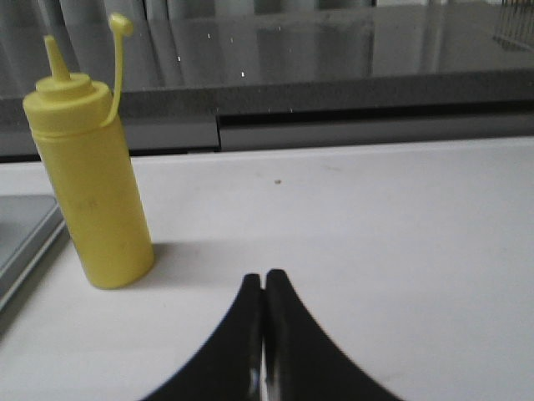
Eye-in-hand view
How distant is the bottle from the gripper fingertips in mm? Just the number.
=> 229
